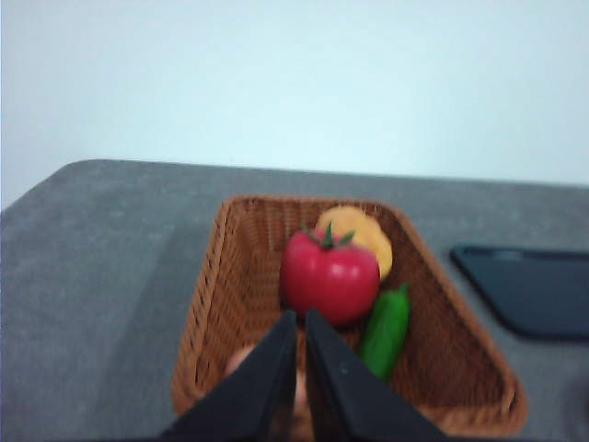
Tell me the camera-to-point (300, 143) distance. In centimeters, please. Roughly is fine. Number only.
72

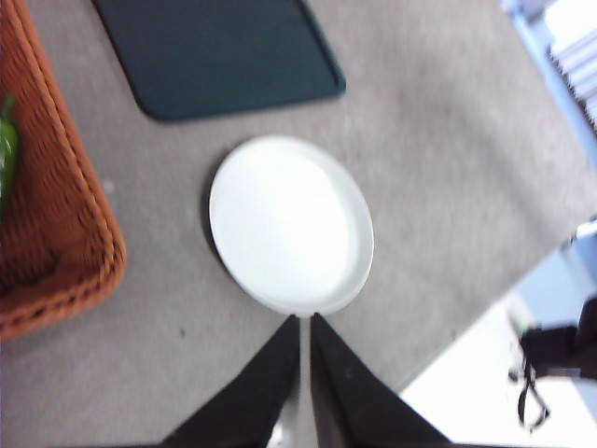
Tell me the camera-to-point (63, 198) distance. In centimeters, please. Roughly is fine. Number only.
29

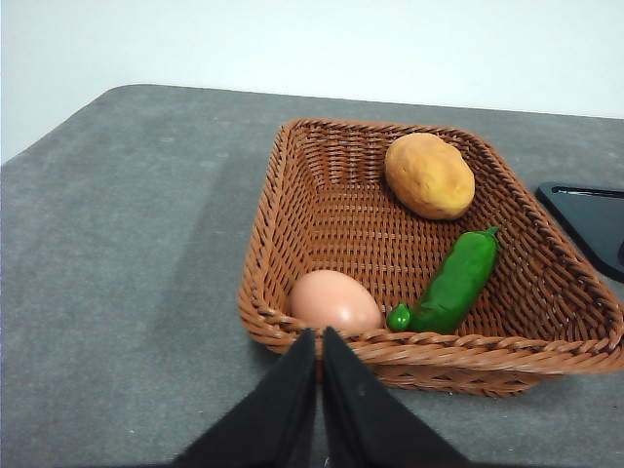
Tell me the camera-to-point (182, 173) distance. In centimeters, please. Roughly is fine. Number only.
46

